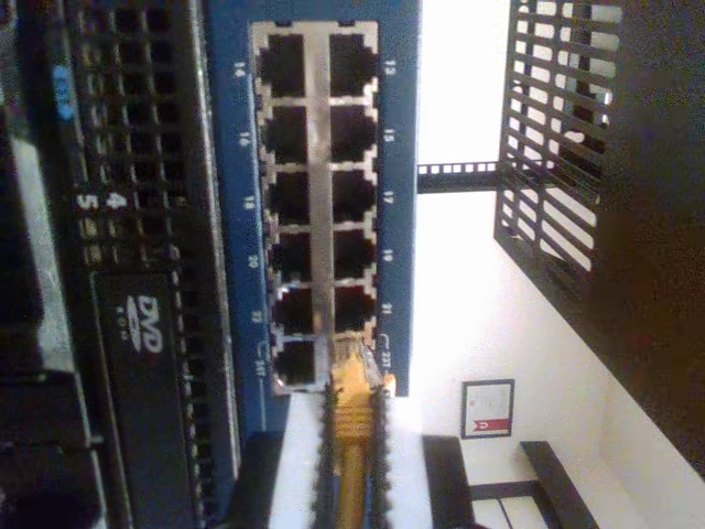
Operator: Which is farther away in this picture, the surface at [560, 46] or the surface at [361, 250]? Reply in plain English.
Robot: Of the surface at [560, 46] and the surface at [361, 250], the camera is farther from the surface at [560, 46].
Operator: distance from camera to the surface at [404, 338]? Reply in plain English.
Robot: The surface at [404, 338] appears at a camera distance of 167 mm.
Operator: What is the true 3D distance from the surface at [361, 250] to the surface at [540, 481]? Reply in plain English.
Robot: From the surface at [361, 250] to the surface at [540, 481] it is 4273 mm.
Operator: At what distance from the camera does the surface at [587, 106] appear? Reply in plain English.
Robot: In this image, the depth of the surface at [587, 106] is roughly 417 mm.
